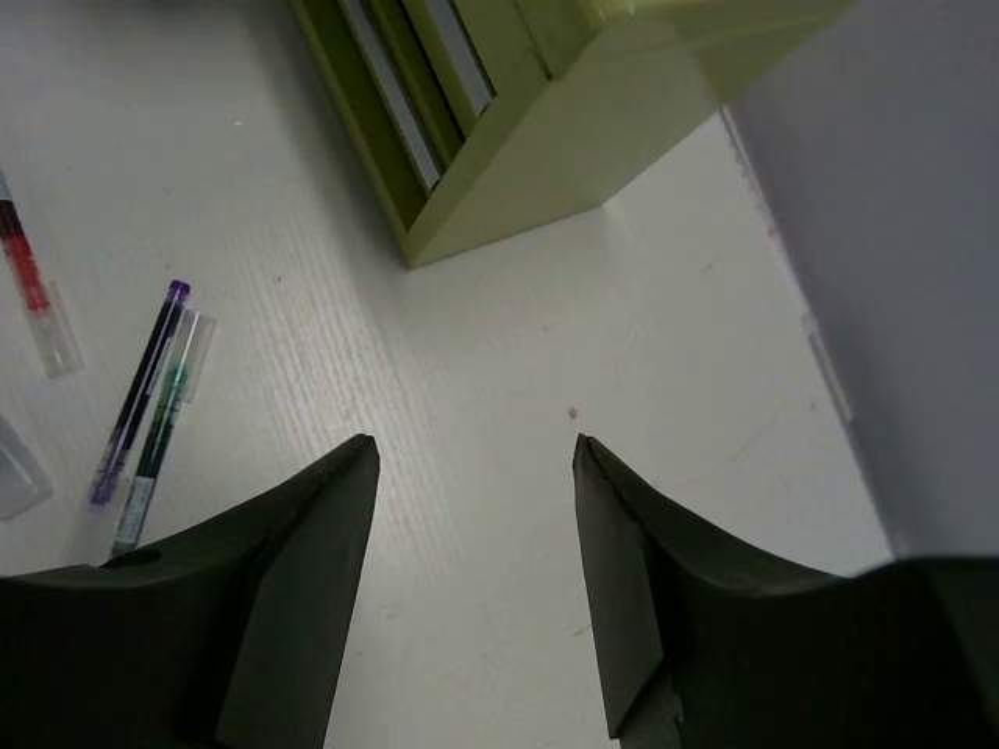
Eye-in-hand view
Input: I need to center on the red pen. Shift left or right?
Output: Left for the red pen.
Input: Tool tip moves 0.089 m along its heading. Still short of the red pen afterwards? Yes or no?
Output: Yes.
